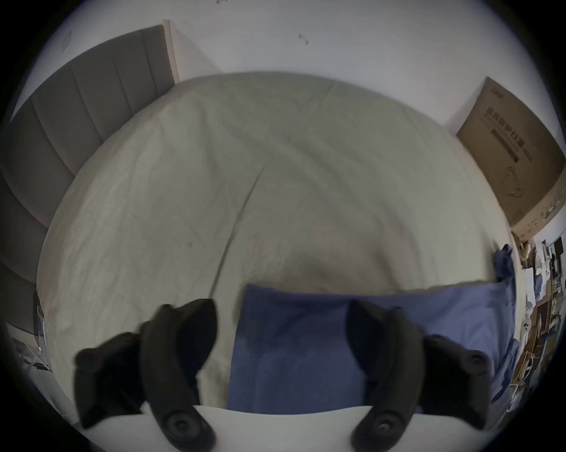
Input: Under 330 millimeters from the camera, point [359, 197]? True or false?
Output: True.
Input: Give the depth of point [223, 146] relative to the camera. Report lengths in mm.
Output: About 203 millimeters from the camera.
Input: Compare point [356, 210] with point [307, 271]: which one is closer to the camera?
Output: Point [307, 271] is nearer.
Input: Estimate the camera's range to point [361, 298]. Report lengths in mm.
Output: 122 millimeters, roughly.
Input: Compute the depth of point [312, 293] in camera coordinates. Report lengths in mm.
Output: Close to 123 millimeters.
